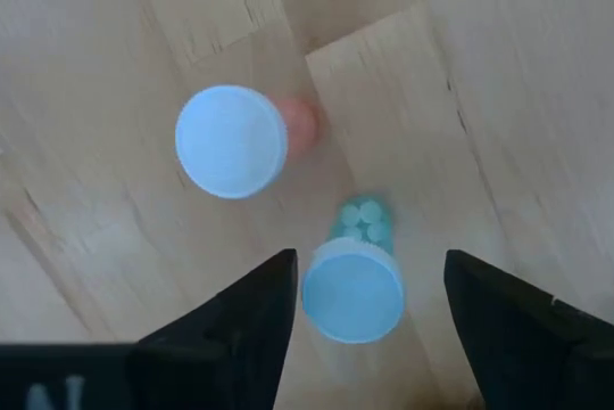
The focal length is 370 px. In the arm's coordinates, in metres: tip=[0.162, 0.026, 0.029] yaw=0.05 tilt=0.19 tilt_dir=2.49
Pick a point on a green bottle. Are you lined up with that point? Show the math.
Green bottle: at (354, 285)
Going straight down, the gripper lands at: (374, 267)
Error right in the picture ≈ -0.004 m
Error up in the picture ≈ 0.004 m
Picture right, in the arm's axes = (cos(yaw), sin(yaw)) = (cos(0.05), sin(0.05)) = (0.999, 0.050)
Picture up, in the arm's axes = (-sin(yaw), cos(yaw)) = (-0.050, 0.999)
Move = error right × picture right + error up × picture up = -0.004 × (0.999, 0.050) + 0.004 × (-0.050, 0.999) = (-0.004, 0.004) m
Target = tip + move = (0.162, 0.026) + (-0.004, 0.004) = (0.158, 0.030) m
Distance to move = √((-0.004)² + 0.004²) = 0.006 m
Lined up (within 0.02 m)? 0.006 < 0.02, so yes
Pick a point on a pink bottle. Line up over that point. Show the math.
Pink bottle: at (234, 139)
Going straight down, the gripper lands at: (374, 267)
Error right in the picture ≈ -0.032 m
Error up in the picture ≈ 0.039 m
Picture right, in the arm's axes = (cos(yaw), sin(yaw)) = (cos(0.05), sin(0.05)) = (0.999, 0.050)
Picture up, in the arm's axes = (-sin(yaw), cos(yaw)) = (-0.050, 0.999)
Move = error right × picture right + error up × picture up = -0.032 × (0.999, 0.050) + 0.039 × (-0.050, 0.999) = (-0.034, 0.037) m
Target = tip + move = (0.162, 0.026) + (-0.034, 0.037) = (0.128, 0.063) m
Distance to move = √((-0.034)² + 0.037²) = 0.050 m
Lined up already (within 0.02 m)? 0.050 ≥ 0.02, so no
